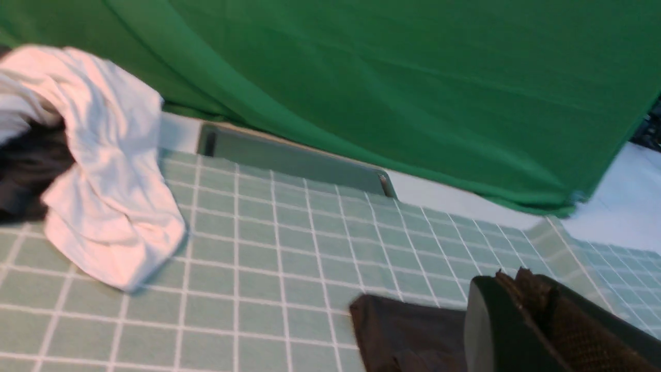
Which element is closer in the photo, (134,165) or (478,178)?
(134,165)

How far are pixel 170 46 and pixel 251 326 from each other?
0.382m

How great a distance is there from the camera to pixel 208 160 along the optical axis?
1.948 feet

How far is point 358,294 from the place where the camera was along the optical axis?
50.8 centimetres

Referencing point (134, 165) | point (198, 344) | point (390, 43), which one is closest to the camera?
point (198, 344)

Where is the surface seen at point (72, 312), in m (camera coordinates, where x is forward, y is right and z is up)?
(0.366, -0.203, -0.094)

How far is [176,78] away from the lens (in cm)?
63.1

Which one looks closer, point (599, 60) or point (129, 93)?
point (129, 93)

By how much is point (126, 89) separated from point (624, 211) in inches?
45.94

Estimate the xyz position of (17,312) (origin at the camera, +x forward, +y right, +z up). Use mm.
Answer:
(349, -234, -90)

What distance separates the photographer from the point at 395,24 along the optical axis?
0.632m

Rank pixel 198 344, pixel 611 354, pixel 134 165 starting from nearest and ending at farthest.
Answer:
1. pixel 611 354
2. pixel 198 344
3. pixel 134 165

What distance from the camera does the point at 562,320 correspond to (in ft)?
0.310

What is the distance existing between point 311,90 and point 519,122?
0.345m

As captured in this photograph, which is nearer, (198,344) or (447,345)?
(198,344)

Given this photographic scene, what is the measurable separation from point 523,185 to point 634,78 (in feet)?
0.775

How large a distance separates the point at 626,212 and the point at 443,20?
83.6cm

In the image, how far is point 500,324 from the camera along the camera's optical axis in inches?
3.65

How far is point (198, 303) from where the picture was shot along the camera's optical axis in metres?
0.419

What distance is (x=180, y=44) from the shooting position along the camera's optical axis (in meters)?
0.604

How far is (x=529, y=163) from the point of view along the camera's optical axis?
0.805m

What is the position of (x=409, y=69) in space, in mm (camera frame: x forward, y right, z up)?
(672, 112, 176)

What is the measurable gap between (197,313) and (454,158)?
1.680 ft
